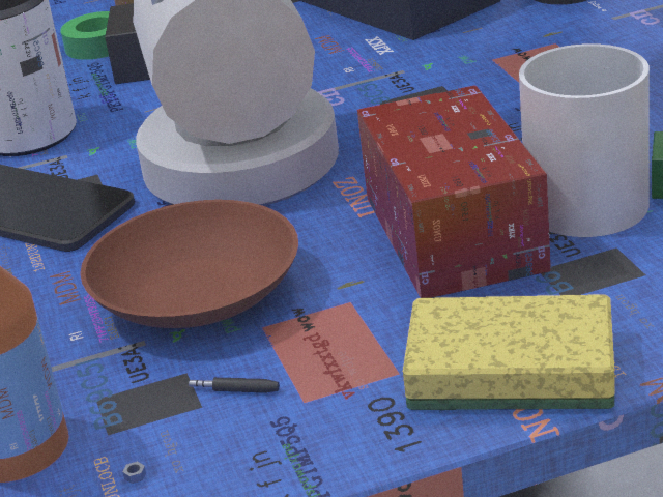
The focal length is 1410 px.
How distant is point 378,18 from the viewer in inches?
44.80

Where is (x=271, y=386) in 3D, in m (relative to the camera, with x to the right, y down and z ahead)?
(-0.031, 0.072, 0.736)

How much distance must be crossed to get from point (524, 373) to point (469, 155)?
159 mm

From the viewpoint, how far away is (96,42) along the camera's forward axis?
115.3cm

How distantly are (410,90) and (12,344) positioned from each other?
0.45 meters

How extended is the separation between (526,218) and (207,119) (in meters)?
0.22

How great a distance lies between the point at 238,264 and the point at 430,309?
150 mm

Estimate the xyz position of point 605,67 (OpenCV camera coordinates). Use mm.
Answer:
(165, -109, 852)

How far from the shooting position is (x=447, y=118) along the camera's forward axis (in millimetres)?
846

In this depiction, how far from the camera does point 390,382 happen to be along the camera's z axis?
737mm

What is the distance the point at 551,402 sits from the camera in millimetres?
699

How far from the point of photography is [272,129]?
897 mm

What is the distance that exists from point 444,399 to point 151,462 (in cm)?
15.0

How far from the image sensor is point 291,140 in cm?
91.2

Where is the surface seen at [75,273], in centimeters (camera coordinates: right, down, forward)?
(-15.8, 1.6, 86.8)

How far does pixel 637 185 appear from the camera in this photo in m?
0.83

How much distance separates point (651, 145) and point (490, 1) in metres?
0.28

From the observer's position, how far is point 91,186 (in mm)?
947
